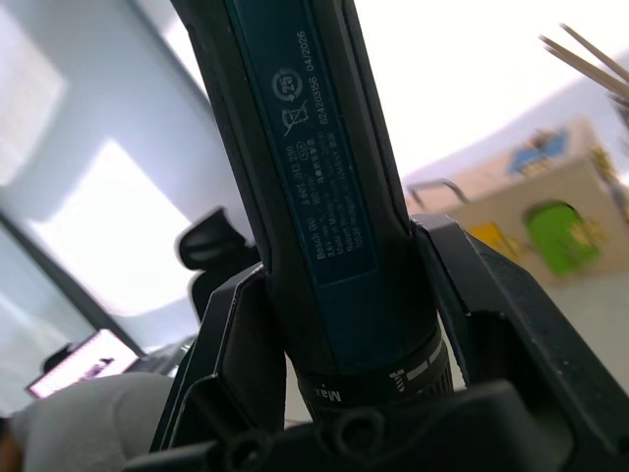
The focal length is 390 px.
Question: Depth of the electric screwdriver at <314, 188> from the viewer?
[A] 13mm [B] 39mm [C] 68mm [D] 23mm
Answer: C

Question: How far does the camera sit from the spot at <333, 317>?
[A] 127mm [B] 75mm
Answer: B

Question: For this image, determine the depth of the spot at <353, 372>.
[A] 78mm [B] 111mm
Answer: A

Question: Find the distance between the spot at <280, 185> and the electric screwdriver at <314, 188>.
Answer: 6mm

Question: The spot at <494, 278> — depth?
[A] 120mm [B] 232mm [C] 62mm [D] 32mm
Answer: C

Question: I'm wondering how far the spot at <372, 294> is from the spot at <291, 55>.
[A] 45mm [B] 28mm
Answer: A

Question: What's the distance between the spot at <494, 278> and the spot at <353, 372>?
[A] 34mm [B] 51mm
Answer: A

